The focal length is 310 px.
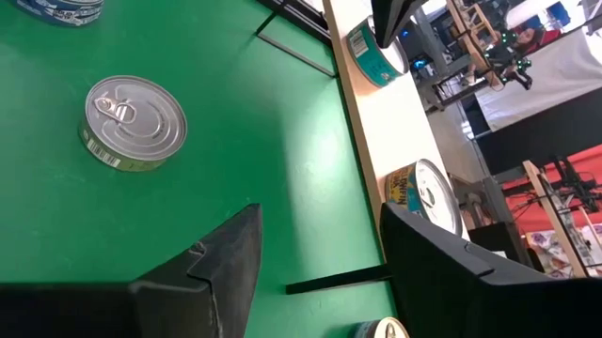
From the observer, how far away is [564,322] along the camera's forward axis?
0.141 feet

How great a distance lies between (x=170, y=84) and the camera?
351mm

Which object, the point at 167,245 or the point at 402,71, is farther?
the point at 402,71

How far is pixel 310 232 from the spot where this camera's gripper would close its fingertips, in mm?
312

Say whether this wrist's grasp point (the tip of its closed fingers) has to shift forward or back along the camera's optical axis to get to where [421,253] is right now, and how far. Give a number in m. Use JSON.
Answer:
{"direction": "back", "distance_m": 0.030}

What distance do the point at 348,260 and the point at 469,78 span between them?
3728mm

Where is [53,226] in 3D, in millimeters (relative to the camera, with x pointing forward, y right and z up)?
(227, -185, -44)

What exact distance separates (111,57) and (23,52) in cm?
7.0

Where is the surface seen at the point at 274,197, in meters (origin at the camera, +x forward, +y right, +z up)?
(0.392, -0.032, -0.038)

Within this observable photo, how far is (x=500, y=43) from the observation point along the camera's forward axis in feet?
10.79

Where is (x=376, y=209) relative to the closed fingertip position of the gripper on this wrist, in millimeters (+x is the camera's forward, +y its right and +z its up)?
(179, 62, -21)

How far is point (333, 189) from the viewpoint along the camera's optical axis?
484 millimetres

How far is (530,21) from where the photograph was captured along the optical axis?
3584 millimetres

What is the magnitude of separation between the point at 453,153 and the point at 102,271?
13.561 feet

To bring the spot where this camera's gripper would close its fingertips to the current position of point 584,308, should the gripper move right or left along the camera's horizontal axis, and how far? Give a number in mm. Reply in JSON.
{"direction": "right", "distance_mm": 27}

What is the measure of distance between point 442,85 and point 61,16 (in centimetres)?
401.3

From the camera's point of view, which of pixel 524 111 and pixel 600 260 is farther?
pixel 524 111

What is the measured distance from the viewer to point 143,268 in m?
0.26

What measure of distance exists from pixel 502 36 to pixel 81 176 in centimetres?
425.8

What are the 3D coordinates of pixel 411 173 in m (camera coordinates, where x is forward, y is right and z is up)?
(0.282, 0.103, -0.005)

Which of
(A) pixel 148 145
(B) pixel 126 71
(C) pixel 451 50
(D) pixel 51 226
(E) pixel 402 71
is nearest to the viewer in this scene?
(D) pixel 51 226

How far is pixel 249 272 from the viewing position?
0.09 meters

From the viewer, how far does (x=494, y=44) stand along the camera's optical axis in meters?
3.29

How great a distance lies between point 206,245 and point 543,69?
16.189 feet

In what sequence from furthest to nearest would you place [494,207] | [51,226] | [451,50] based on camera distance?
[451,50], [494,207], [51,226]

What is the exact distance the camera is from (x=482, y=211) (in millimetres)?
2849
